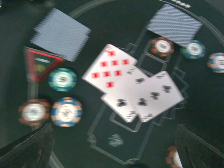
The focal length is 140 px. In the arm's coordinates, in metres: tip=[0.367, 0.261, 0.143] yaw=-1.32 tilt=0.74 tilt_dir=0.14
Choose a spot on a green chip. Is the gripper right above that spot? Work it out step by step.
Green chip: at (62, 79)
Spot straight below the gripper: (105, 127)
Gap right in the picture ≈ -0.073 m
Gap up in the picture ≈ 0.077 m
Picture right, in the arm's axes = (cos(yaw), sin(yaw)) = (cos(-1.32), sin(-1.32)) = (0.248, -0.969)
Picture up, in the arm's axes = (-sin(yaw), cos(yaw)) = (0.969, 0.248)
Move = gap right × picture right + gap up × picture up = -0.073 × (0.248, -0.969) + 0.077 × (0.969, 0.248) = (0.057, 0.090) m
New position = tip + move = (0.367, 0.261) + (0.057, 0.090) = (0.424, 0.351) m
Distance to move = √(0.057² + 0.090²) = 0.107 m
Lined up (within 0.02 m)? 0.107 ≥ 0.02, so no
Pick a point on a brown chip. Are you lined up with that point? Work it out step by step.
Brown chip: at (34, 112)
Spot straight below the gripper: (105, 127)
Gap right in the picture ≈ -0.110 m
Gap up in the picture ≈ 0.021 m
Picture right, in the arm's axes = (cos(yaw), sin(yaw)) = (cos(-1.32), sin(-1.32)) = (0.248, -0.969)
Picture up, in the arm's axes = (-sin(yaw), cos(yaw)) = (0.969, 0.248)
Move = gap right × picture right + gap up × picture up = -0.110 × (0.248, -0.969) + 0.021 × (0.969, 0.248) = (-0.007, 0.112) m
New position = tip + move = (0.367, 0.261) + (-0.007, 0.112) = (0.360, 0.373) m
Distance to move = √((-0.007)² + 0.112²) = 0.112 m
Lined up (within 0.02 m)? 0.112 ≥ 0.02, so no
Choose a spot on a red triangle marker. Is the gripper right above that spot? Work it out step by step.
Red triangle marker: at (40, 63)
Spot straight below the gripper: (105, 127)
Gap right in the picture ≈ -0.117 m
Gap up in the picture ≈ 0.107 m
Picture right, in the arm's axes = (cos(yaw), sin(yaw)) = (cos(-1.32), sin(-1.32)) = (0.248, -0.969)
Picture up, in the arm's axes = (-sin(yaw), cos(yaw)) = (0.969, 0.248)
Move = gap right × picture right + gap up × picture up = -0.117 × (0.248, -0.969) + 0.107 × (0.969, 0.248) = (0.075, 0.140) m
New position = tip + move = (0.367, 0.261) + (0.075, 0.140) = (0.442, 0.401) m
Distance to move = √(0.075² + 0.140²) = 0.159 m
Lined up (within 0.02 m)? 0.159 ≥ 0.02, so no
